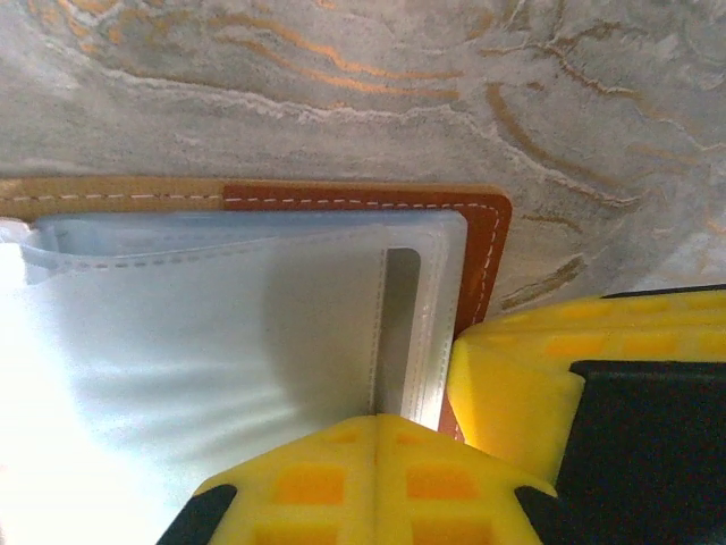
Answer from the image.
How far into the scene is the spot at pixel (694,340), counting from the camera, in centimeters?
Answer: Maybe 7.1 cm.
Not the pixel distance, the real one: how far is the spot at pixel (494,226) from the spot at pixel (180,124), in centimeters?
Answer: It comes to 6.4 cm.
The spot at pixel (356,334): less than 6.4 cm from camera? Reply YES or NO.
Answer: NO
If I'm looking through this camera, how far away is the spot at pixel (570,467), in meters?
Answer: Looks like 0.066 m.
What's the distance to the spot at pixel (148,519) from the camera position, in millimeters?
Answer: Close to 94 mm.
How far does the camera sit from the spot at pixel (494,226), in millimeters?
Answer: 97 mm from the camera.
